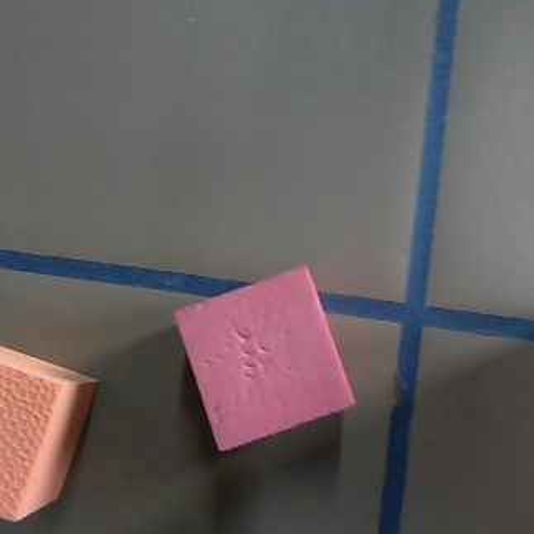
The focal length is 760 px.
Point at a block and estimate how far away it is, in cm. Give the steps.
Position in the image: (262, 349)
Edges: (239, 290), (287, 427)
Apparent size = sqrt((287 - 239)**2 + (427 - 290)**2) = 145 px
Physical size ~ 6.0 cm
Depth = focal length * physical size / apparent size = 760 * 6.0 / 145 = 31.4 cm
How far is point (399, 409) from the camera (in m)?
0.370
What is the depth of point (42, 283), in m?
0.388
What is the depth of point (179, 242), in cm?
38.6
